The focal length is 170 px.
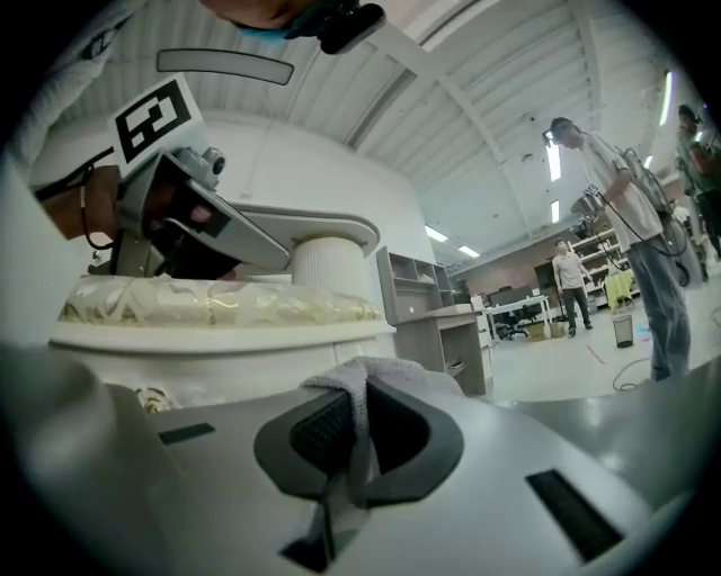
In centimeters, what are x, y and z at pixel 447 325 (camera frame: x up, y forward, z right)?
(-23.1, 98.9, 52.2)

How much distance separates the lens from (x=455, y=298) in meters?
2.159

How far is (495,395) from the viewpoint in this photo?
3.635ft

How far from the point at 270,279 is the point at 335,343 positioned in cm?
87.4

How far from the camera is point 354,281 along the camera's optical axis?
556mm

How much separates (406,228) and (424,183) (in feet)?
4.756

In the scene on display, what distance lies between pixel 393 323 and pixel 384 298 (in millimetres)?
206

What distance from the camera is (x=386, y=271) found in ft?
4.209

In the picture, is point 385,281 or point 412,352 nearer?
point 412,352

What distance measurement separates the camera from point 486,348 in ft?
4.247

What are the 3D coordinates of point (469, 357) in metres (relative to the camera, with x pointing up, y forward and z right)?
(-0.596, 1.282, 0.910)

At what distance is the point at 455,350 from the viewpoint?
1.383m

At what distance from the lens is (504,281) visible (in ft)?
14.863

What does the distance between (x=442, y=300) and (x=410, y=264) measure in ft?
1.765

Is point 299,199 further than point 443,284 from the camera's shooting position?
No

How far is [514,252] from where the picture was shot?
4290mm

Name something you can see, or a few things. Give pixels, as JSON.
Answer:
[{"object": "pale band", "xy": [214, 302]}, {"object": "cloth", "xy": [390, 374]}]

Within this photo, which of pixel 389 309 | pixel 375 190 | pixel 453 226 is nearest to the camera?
pixel 389 309
